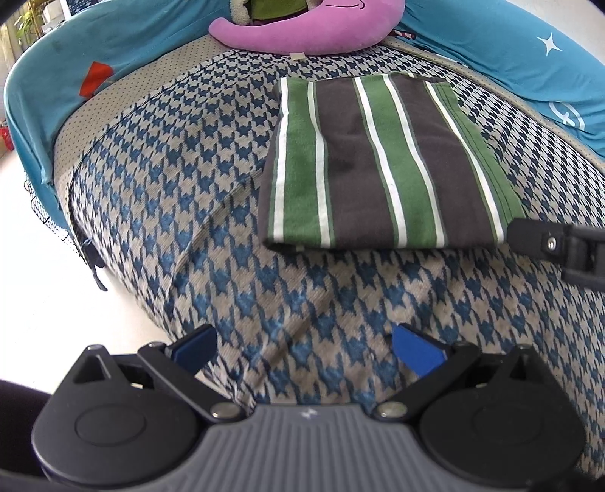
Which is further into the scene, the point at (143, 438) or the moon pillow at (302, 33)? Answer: The moon pillow at (302, 33)
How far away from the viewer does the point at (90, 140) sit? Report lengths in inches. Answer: 9.9 inches
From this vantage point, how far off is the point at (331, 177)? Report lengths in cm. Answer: 20.3 centimetres
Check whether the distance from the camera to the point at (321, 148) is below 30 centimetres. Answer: Yes
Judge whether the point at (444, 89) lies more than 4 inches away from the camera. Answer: Yes
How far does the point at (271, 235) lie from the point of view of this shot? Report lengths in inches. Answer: 6.8 inches
